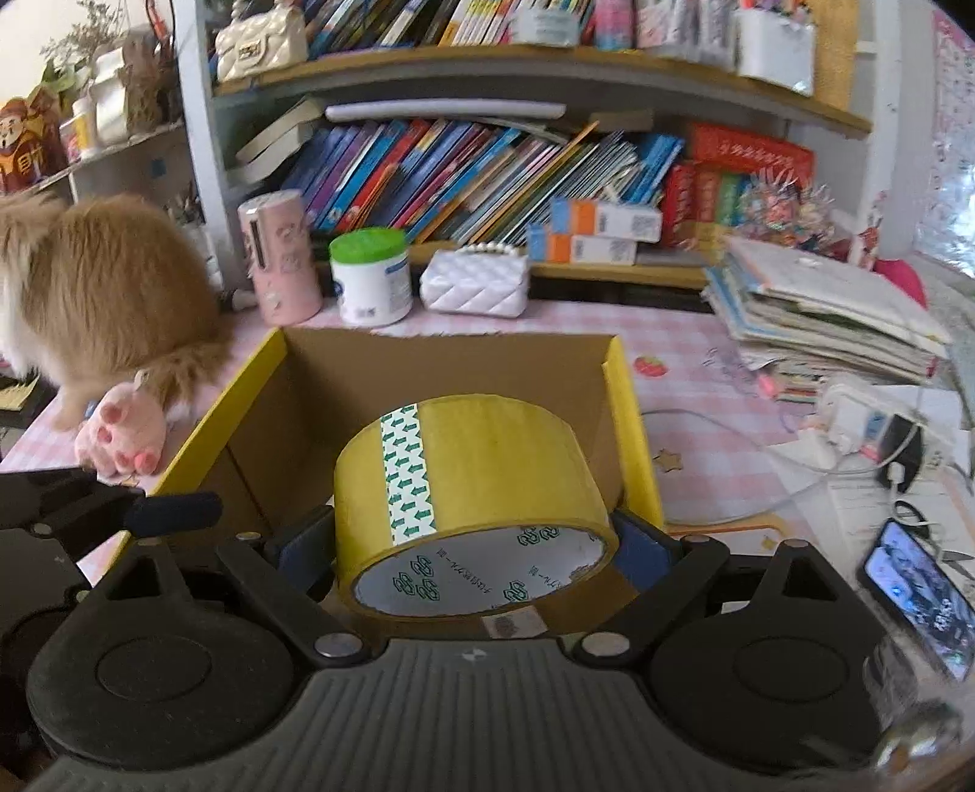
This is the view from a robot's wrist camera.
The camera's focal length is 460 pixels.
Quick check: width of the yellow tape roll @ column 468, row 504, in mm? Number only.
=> 73
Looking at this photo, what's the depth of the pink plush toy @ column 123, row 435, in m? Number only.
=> 0.32
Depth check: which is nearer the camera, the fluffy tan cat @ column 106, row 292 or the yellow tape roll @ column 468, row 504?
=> yellow tape roll
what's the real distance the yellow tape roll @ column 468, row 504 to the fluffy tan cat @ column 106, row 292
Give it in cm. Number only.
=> 51
